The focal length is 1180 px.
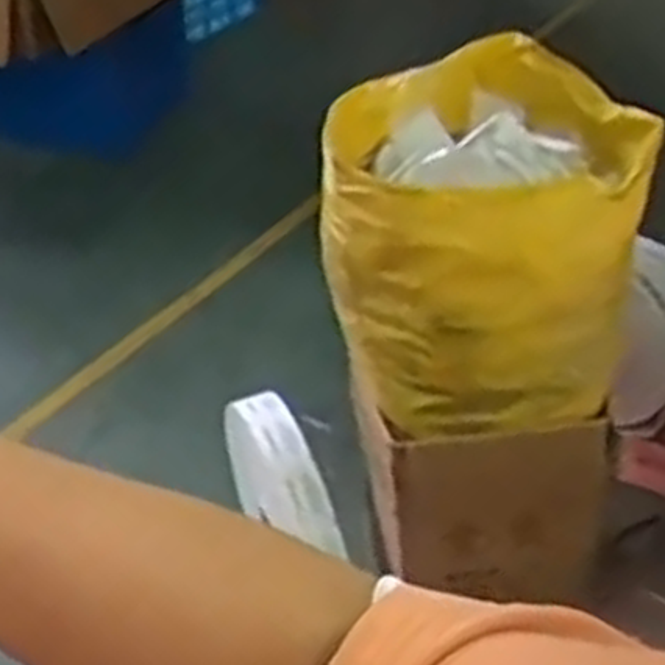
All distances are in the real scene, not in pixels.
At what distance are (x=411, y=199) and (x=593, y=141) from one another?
0.38 meters

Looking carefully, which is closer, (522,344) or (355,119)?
(522,344)

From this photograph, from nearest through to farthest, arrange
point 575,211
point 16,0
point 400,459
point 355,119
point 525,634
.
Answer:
1. point 525,634
2. point 575,211
3. point 400,459
4. point 355,119
5. point 16,0

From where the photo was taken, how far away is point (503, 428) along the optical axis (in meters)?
1.32

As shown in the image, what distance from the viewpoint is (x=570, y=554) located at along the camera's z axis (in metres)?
1.47

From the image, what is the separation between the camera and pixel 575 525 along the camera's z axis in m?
1.44

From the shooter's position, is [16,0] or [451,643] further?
[16,0]

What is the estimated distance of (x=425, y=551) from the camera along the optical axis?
1.42 meters

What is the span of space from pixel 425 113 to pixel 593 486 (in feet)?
1.63

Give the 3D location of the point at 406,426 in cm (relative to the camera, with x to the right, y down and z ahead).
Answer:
(8.4, 10.7, 133.2)

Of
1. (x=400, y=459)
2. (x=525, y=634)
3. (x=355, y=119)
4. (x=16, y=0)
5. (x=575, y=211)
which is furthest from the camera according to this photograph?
(x=16, y=0)

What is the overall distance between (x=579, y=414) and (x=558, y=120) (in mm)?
381

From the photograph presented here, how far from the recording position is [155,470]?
88.96 inches

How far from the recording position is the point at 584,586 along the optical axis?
58.57 inches

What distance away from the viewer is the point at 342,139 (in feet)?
4.97

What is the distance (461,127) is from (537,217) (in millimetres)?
426

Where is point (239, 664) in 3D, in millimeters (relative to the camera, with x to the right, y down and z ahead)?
(-30, 107, 383)

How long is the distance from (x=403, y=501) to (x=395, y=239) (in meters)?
0.33

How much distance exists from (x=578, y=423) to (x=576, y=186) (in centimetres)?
29.7

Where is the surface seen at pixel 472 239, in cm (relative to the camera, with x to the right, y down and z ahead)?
(14.1, -9.4, 118.7)

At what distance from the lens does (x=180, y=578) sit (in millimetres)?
378

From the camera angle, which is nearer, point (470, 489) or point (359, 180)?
point (359, 180)

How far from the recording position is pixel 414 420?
132.6 centimetres
